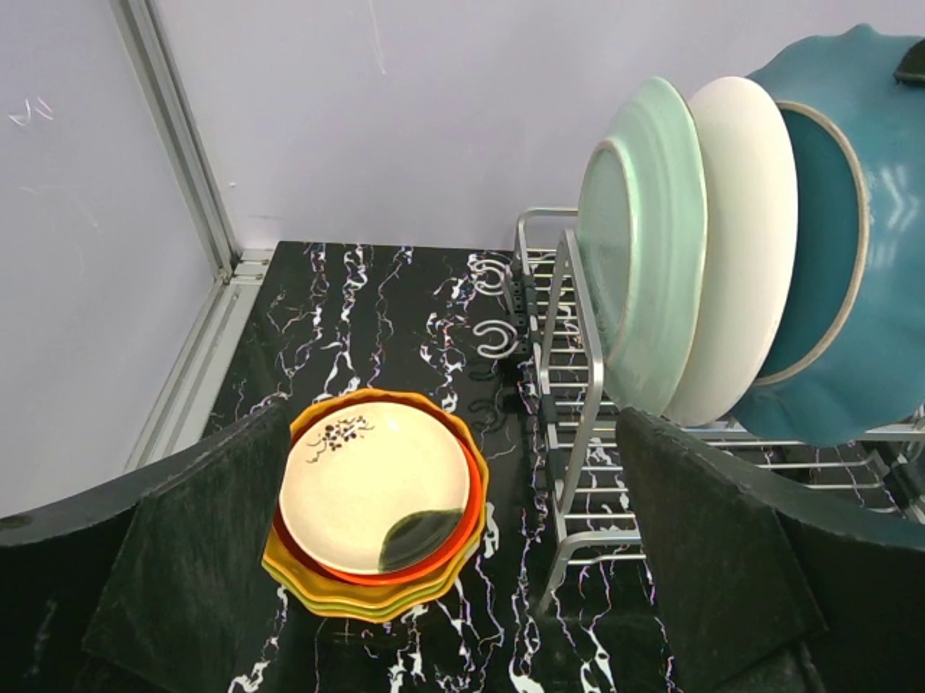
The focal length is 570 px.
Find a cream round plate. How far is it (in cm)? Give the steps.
Position in the image: (373, 494)
Endpoints: (355, 572), (397, 402)
Apparent span = √((397 - 355)² + (572 - 402)²) = 175 px
Actual span ≈ 14.9 cm
Distance = focal length · actual span / apparent span = 570 · 14.9 / 175 = 48.5 cm
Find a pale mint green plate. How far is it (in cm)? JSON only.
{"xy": [640, 234], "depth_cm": 28.3}
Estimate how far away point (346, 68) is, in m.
0.59
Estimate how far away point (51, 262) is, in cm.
46.4
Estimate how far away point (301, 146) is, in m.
0.66
